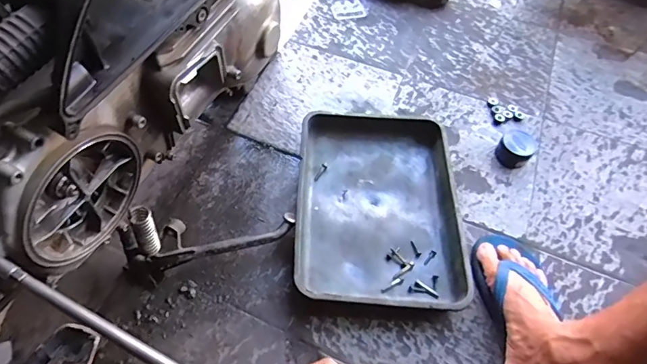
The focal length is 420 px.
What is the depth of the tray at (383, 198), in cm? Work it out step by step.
Endpoints: (383, 116), (383, 305)
Physical size ≈ 33.8 cm
Apparent size = 305 - 116 = 189 px
Distance = focal length * physical size / apparent size = 420 * 33.8 / 189 = 75.1 cm
